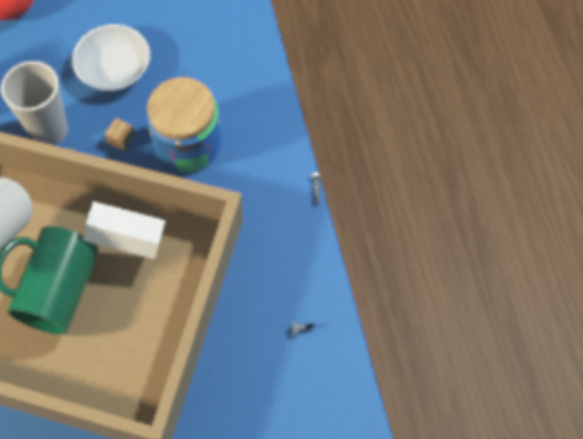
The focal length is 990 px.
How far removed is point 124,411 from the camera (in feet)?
3.685

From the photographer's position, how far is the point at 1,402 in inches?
43.76

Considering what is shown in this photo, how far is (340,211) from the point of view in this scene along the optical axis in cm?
216.2

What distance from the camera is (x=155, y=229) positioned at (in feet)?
3.741

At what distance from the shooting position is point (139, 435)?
1043 mm

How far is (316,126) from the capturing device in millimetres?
2246

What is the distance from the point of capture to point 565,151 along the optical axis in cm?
222.5

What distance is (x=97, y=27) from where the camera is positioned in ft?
4.282

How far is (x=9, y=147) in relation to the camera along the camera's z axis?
118.7 cm
